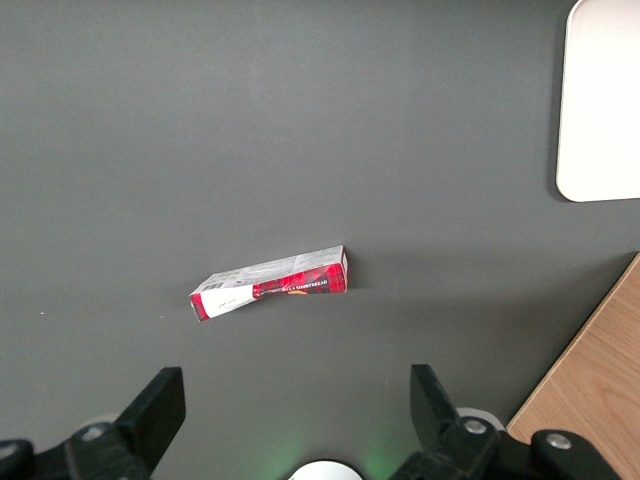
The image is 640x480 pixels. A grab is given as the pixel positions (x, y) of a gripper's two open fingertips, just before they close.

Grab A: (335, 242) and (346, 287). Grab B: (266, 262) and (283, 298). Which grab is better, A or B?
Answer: B

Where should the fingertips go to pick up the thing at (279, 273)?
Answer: [[261, 262], [270, 303]]

